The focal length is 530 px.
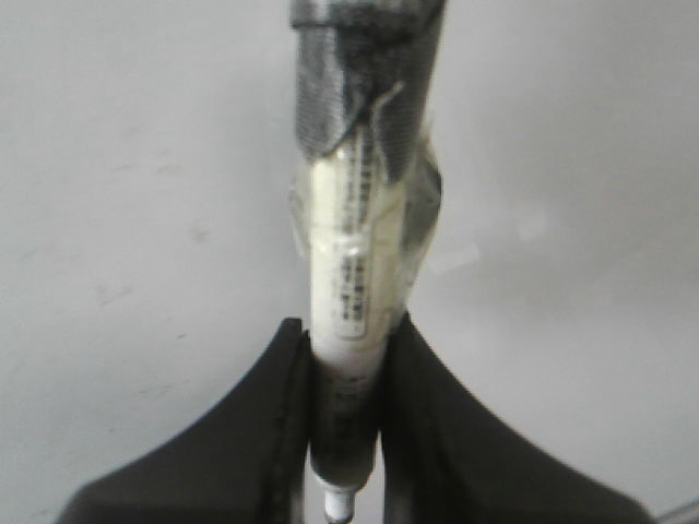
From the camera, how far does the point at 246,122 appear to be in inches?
5.00

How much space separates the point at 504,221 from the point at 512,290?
2.6 centimetres

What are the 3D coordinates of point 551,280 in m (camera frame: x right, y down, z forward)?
(0.064, 0.014, 0.172)

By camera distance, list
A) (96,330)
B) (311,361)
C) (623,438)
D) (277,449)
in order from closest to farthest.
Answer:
(277,449), (311,361), (96,330), (623,438)

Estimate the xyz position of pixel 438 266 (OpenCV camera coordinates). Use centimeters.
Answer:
(2.6, 0.9, 16.0)

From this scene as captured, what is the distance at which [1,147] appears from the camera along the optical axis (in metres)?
0.118

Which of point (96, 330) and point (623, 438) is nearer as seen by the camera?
point (96, 330)

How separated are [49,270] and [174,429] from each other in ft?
0.208

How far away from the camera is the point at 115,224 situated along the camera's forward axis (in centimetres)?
13.1

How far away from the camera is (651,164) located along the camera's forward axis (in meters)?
0.159

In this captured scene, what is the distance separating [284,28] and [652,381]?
0.618 feet

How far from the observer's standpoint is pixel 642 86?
14.6cm

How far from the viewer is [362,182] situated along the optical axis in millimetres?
77

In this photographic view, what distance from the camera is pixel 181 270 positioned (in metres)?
0.141

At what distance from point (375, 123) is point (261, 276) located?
0.085 metres

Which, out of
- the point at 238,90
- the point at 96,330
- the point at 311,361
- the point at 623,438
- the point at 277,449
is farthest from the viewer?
the point at 623,438

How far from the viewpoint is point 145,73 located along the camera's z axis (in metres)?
0.117

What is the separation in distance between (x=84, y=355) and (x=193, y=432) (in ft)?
0.306

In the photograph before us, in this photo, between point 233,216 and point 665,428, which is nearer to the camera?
point 233,216

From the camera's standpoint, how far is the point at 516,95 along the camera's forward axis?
13.9cm

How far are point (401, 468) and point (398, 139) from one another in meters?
0.051

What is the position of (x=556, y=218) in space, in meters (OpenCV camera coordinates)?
(0.062, -0.006, 0.161)
